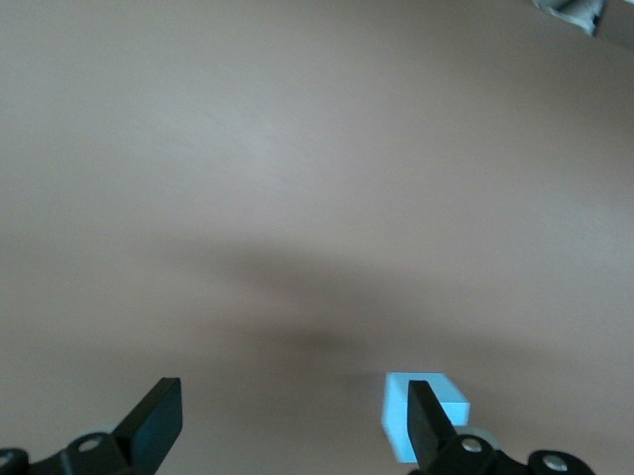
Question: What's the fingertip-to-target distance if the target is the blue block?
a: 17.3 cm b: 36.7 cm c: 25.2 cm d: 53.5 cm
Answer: c: 25.2 cm

